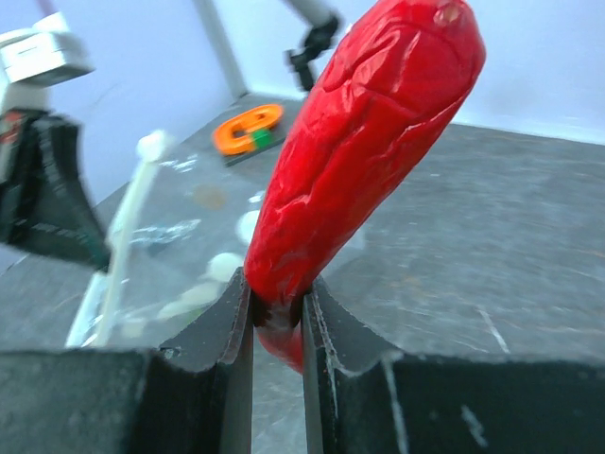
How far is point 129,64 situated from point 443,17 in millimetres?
914

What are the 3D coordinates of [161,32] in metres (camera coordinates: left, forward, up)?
(0.304, 0.861, 0.417)

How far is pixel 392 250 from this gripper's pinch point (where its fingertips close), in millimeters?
361

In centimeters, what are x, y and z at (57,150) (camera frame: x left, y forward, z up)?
(17.7, 28.4, 5.5)

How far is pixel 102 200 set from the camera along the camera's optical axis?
87.2 centimetres

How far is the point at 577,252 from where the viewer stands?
42.2 centimetres

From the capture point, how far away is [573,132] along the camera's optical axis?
55.5cm

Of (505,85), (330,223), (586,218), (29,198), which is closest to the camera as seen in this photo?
(330,223)

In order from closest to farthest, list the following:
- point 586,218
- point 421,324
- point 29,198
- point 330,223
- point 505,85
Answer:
point 330,223 < point 29,198 < point 421,324 < point 586,218 < point 505,85

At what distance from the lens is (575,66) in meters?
0.512

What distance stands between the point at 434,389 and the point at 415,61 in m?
0.052

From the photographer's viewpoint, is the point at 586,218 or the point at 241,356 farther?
the point at 586,218

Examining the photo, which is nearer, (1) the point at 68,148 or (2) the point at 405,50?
(2) the point at 405,50

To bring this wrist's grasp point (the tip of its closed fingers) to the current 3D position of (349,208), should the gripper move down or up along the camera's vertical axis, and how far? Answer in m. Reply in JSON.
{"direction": "up", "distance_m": 0.021}

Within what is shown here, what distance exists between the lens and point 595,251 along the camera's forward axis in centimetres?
41.8

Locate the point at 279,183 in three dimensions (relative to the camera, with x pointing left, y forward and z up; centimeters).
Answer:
(0.5, 9.0, 1.0)

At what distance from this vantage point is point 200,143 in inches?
33.59

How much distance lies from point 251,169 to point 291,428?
45.5 centimetres

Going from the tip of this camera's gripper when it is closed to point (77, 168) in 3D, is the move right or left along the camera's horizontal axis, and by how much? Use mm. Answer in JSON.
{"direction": "left", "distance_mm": 169}

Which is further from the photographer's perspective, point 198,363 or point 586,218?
point 586,218

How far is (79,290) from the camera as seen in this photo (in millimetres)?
606

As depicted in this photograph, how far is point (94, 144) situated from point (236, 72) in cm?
37.9

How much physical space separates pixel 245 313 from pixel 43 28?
27.7 centimetres

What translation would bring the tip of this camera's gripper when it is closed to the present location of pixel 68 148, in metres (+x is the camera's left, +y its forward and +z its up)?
(0.168, 0.150, 0.076)

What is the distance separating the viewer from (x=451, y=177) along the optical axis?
1.825 feet

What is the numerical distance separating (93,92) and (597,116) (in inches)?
33.52

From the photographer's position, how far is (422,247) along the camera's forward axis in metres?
0.482
